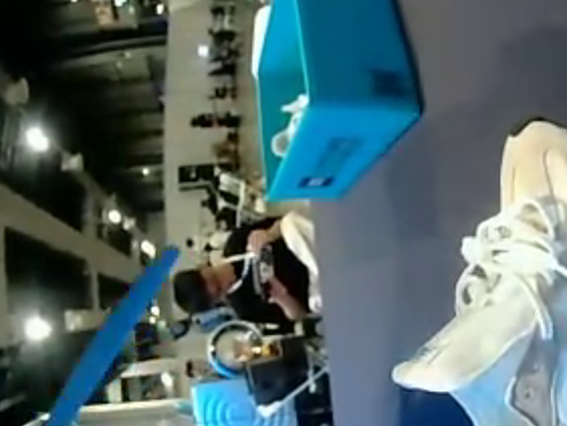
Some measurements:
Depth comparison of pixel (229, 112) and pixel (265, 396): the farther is pixel (229, 112).
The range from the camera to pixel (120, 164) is 25.4ft.
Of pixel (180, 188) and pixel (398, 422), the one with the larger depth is pixel (180, 188).
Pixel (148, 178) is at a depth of 25.3ft.
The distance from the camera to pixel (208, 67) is 24.1ft.
